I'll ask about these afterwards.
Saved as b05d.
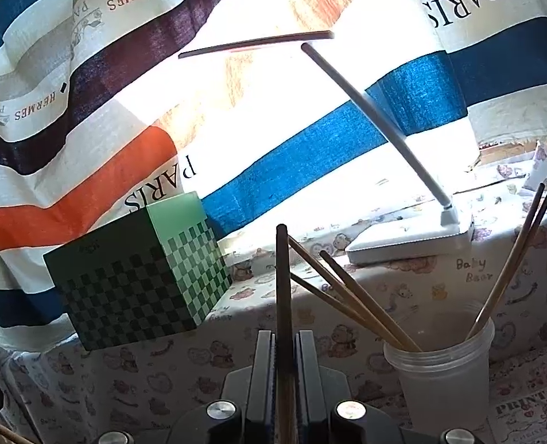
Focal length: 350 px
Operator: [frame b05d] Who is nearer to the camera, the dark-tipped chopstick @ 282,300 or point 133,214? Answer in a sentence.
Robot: Of the dark-tipped chopstick @ 282,300 and point 133,214, nearest the camera position is the dark-tipped chopstick @ 282,300.
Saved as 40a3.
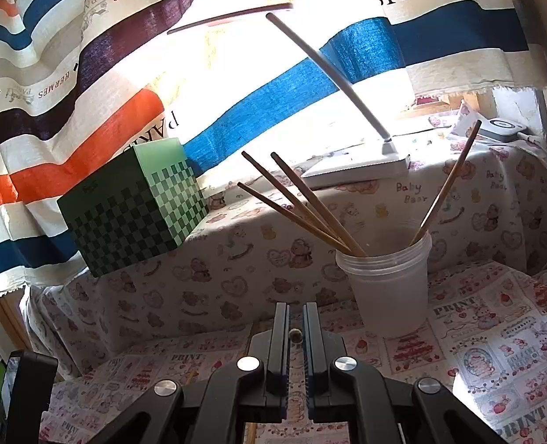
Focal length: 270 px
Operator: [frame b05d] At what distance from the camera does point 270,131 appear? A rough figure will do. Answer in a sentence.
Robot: The depth of point 270,131 is 43 cm.
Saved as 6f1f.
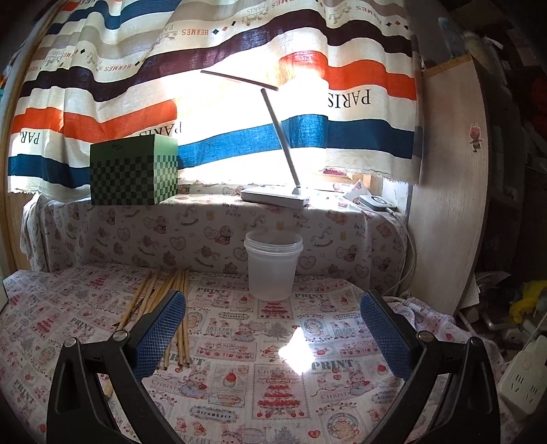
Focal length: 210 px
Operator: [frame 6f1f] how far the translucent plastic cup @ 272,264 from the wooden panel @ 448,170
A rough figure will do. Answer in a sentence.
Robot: The translucent plastic cup @ 272,264 and the wooden panel @ 448,170 sit about 36 cm from each other.
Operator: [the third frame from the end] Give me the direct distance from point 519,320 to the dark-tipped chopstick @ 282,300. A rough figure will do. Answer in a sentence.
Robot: The real-world distance between point 519,320 and the dark-tipped chopstick @ 282,300 is approximately 31 cm.
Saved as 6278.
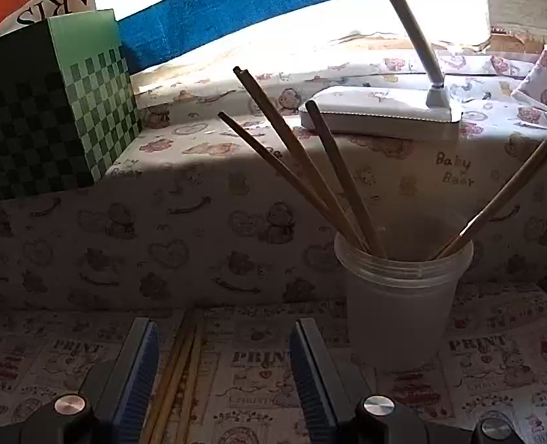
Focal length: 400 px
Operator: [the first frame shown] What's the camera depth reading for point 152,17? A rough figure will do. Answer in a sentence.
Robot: Point 152,17 has a depth from the camera of 42 cm.
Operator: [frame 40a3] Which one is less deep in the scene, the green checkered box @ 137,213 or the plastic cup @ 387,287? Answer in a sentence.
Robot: Comparing how far the green checkered box @ 137,213 and the plastic cup @ 387,287 are from the camera, the nearer is the plastic cup.
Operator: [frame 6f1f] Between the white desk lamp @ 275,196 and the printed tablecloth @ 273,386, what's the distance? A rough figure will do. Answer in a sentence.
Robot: The distance of the white desk lamp @ 275,196 from the printed tablecloth @ 273,386 is about 31 cm.
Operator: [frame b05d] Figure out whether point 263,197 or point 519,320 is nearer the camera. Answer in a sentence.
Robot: Of the two, point 519,320 and point 263,197, the one nearest the camera is point 519,320.
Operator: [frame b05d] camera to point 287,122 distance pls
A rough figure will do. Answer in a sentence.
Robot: Looking through the camera, point 287,122 is about 42 cm away.
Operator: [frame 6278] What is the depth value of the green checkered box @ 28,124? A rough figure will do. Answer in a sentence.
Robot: By my estimate, the green checkered box @ 28,124 is 25 cm from the camera.
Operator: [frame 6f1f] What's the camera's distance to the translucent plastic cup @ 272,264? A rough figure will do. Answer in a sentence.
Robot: Relative to the camera, the translucent plastic cup @ 272,264 sits at a depth of 32 cm.
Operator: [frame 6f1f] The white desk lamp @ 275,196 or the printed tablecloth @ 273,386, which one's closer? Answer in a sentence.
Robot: Measured from the camera, the closer of the printed tablecloth @ 273,386 and the white desk lamp @ 275,196 is the printed tablecloth.
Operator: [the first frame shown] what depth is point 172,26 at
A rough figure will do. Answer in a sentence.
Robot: The camera sees point 172,26 at a depth of 44 cm.
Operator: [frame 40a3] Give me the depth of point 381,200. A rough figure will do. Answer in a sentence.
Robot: The range from the camera to point 381,200 is 29 cm.
